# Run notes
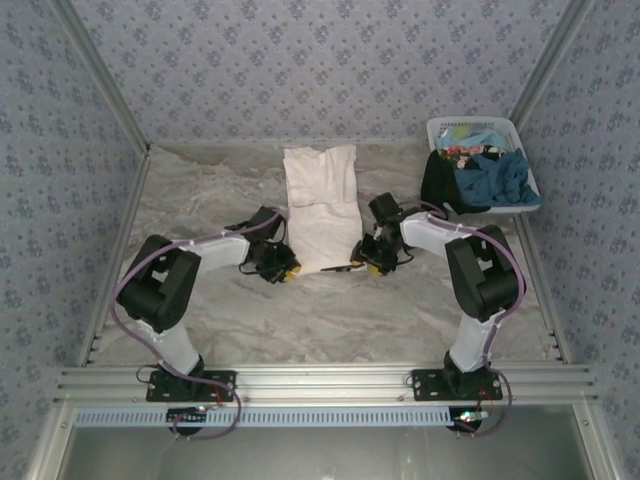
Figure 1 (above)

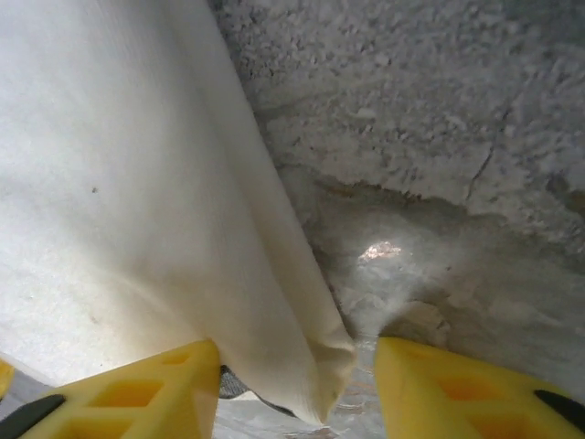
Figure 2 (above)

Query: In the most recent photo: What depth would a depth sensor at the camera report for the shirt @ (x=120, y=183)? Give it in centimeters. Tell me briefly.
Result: 8.7 centimeters or so.
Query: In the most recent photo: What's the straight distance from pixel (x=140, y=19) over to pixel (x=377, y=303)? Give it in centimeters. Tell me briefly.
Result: Straight line: 7.6 centimeters.
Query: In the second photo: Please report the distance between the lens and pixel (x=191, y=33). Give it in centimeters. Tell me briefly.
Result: It's roughly 6.2 centimeters from the lens.
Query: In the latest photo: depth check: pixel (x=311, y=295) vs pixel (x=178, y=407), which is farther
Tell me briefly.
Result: Probably pixel (x=311, y=295).
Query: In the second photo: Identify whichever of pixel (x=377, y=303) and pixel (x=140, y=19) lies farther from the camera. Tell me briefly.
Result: The more distant is pixel (x=377, y=303).
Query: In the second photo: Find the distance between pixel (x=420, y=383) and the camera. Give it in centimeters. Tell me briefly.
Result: Depth: 6.7 centimeters.
